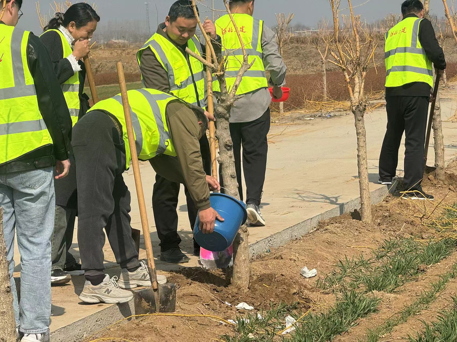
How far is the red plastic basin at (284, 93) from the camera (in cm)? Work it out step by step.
Edges: (268, 90), (290, 90)
Physical size ≈ 28.0 cm
Size in the image = 290 - 268 = 22 px
Focal length ≈ 590 px
Distance from the camera = focal length · physical size / size in the image = 590 · 28.0 / 22 = 750.9 cm
